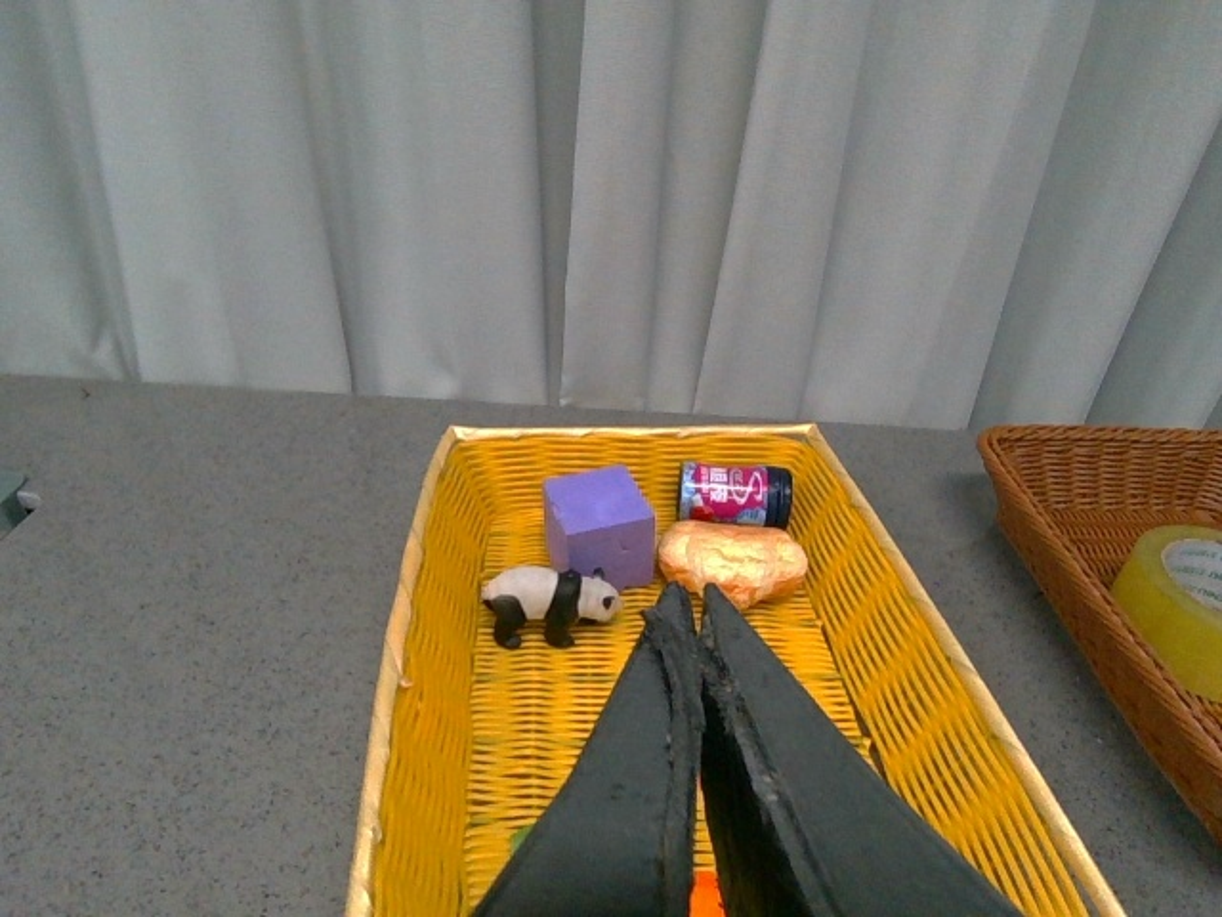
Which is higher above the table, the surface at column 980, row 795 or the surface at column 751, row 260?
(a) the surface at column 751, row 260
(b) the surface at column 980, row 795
a

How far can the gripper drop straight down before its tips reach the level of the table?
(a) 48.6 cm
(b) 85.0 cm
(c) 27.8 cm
c

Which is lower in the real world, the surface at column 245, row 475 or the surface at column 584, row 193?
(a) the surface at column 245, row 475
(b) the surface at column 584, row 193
a

